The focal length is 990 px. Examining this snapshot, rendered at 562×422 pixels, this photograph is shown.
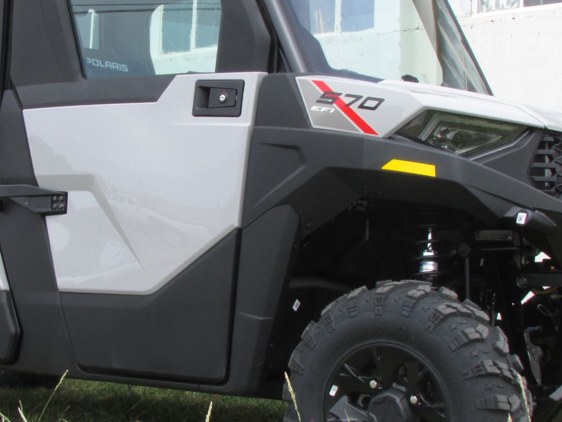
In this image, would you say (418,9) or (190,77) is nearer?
(190,77)

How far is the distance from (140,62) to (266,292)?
1.04 m

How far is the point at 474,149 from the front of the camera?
3193mm

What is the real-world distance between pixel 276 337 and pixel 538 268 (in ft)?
2.98

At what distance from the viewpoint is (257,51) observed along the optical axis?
11.1ft

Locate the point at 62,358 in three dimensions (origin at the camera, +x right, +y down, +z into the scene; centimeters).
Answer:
(-86, 59, 388)

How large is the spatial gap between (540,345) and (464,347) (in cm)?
84

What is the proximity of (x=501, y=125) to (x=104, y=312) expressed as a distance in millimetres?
1601

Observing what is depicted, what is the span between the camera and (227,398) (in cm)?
531

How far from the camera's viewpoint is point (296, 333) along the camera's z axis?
3.68m

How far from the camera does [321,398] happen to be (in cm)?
319

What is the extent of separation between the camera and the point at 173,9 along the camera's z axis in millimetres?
3695

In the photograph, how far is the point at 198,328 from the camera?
138 inches

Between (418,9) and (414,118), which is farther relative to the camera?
(418,9)

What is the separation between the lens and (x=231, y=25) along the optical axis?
3.45 m

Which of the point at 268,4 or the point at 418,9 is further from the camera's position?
the point at 418,9

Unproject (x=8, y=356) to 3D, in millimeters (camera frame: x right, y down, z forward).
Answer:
(-1119, 599, 4010)

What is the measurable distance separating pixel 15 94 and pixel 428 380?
204 cm

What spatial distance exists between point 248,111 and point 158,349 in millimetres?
940

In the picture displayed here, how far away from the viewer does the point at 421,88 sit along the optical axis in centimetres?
327

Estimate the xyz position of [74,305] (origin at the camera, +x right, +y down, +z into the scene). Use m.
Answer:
(-0.80, 0.37, 3.82)
